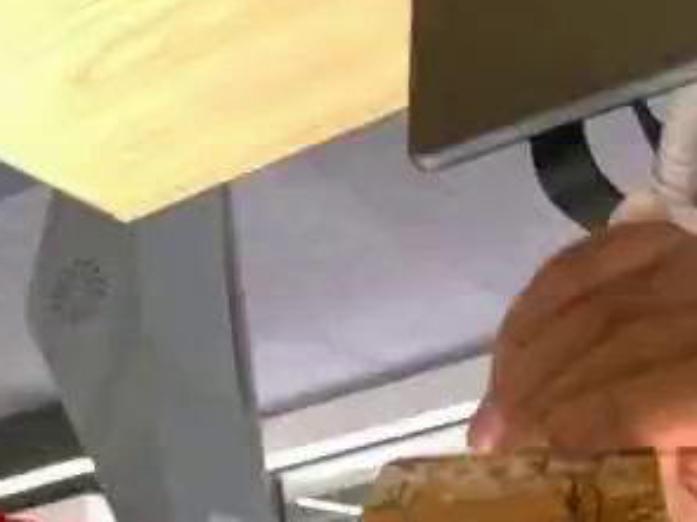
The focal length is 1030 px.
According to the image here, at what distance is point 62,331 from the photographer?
1442 mm

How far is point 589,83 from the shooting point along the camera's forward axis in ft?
0.72

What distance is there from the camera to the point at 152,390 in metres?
1.34

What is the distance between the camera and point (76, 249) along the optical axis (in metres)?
1.48

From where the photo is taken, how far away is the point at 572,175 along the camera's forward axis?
94.3 centimetres
